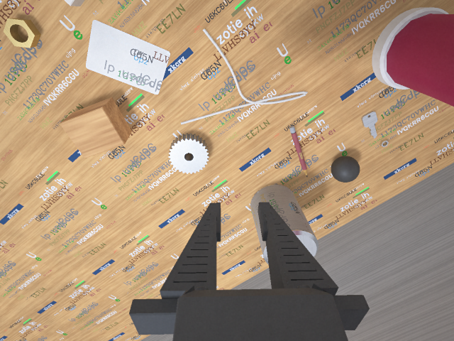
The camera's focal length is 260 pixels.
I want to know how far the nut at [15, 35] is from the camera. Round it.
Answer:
28 cm
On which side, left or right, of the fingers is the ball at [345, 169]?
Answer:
right
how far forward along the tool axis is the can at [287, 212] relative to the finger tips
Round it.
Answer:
14 cm
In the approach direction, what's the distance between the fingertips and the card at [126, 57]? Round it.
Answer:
22 cm
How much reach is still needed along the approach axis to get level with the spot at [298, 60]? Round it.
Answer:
23 cm
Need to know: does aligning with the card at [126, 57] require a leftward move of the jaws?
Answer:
yes
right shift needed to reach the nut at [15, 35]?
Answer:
no
